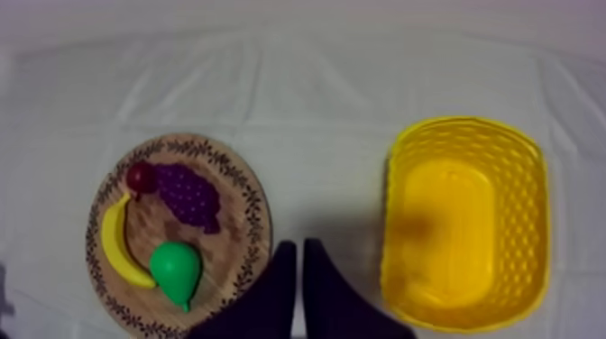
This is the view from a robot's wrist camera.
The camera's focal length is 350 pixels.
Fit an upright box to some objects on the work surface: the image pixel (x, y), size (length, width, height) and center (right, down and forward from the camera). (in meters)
yellow plastic basket: [466, 247], [0.219, 0.176, 0.093], [0.179, 0.066, 0.356] m

